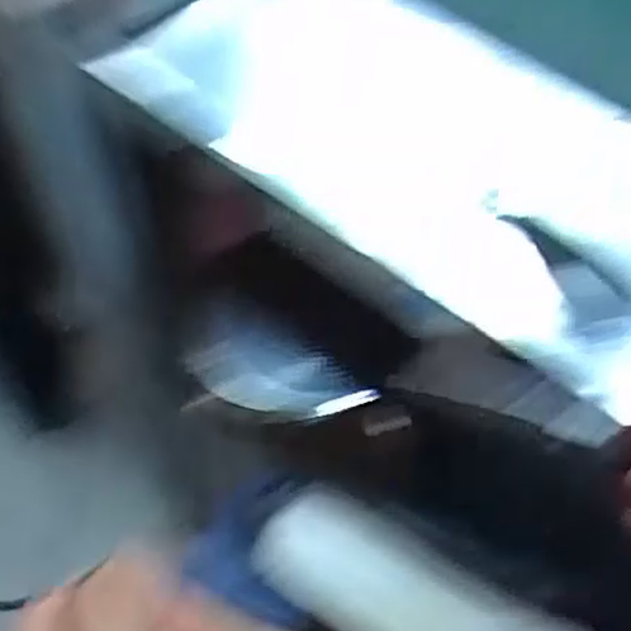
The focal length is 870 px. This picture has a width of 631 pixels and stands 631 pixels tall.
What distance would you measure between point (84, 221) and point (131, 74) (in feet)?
0.99

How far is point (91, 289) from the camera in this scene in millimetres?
1194

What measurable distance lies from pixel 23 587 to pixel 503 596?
1241 mm

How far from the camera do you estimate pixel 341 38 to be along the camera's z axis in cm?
92.9

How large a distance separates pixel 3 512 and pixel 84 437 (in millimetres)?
199

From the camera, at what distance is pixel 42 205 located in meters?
1.08

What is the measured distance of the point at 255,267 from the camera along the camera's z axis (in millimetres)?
1090

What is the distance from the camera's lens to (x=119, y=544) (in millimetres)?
1473

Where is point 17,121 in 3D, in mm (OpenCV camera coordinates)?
(-315, -198, 947)

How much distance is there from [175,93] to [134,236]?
0.939 ft

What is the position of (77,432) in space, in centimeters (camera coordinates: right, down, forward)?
(-38.3, 19.3, 137.7)

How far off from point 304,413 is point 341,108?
33.2 cm

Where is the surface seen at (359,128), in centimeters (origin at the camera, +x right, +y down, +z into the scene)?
(4.9, -20.6, 102.9)

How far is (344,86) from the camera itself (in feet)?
3.18

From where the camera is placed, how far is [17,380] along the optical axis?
4.345 feet

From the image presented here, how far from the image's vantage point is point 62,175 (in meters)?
1.01

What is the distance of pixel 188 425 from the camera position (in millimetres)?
1330
